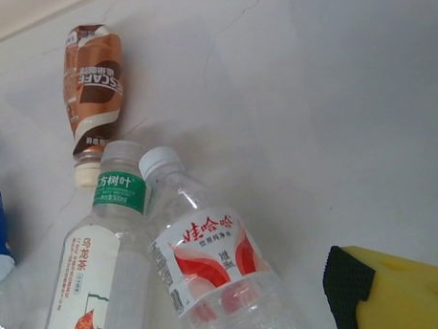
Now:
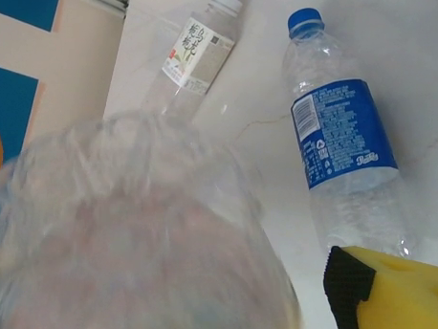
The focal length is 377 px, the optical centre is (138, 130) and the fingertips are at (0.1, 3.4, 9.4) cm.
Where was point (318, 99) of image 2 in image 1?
out of view
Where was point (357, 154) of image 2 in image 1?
out of view
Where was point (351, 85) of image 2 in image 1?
out of view
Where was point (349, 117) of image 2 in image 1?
out of view
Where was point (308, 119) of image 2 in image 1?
out of view
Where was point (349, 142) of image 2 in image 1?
out of view
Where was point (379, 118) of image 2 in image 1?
[3, 217]
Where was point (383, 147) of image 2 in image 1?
out of view
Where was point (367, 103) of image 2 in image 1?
out of view
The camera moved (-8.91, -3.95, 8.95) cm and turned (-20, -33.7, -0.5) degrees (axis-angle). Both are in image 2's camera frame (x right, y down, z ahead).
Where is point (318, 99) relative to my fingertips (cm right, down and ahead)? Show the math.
Match in image 1: out of view, so can't triangulate
Depth ≈ 30.0 cm
Right of the camera ≈ 14.5 cm
Down from the camera ≈ -2.4 cm
From the fingertips = (right, down, depth) - fingertips = (14.5, -2.4, 30.0) - (0.1, 3.4, 9.4) = (14.4, -5.8, 20.6) cm
If I closed now, would that point be between the fingertips? no
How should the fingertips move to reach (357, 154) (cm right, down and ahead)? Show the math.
Match in image 1: out of view, so can't triangulate
Depth ≈ 26.6 cm
Right of the camera = (x - centre x) * depth / focal length = (357 - 138) * 26.6 / 377 = 15.5 cm
Down from the camera = (y - centre y) * depth / focal length = (154 - 130) * 26.6 / 377 = 1.7 cm
From the fingertips = (right, down, depth) - fingertips = (15.5, 1.7, 26.6) - (0.1, 3.4, 9.4) = (15.4, -1.7, 17.2) cm
If I closed now, would that point be between the fingertips? no
